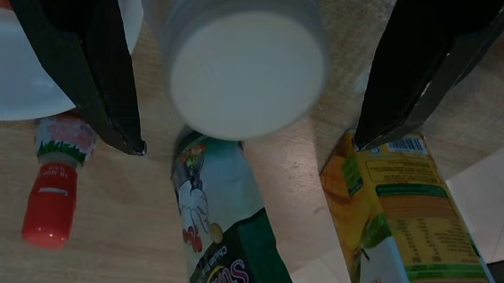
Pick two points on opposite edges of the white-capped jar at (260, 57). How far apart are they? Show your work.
Actual span ≈ 3.7 cm
Edge pixels: (163, 57), (328, 57)
Span in pixels = 328 − 163 = 165 px
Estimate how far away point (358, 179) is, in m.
0.27
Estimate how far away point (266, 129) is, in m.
0.09
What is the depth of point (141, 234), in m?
0.42
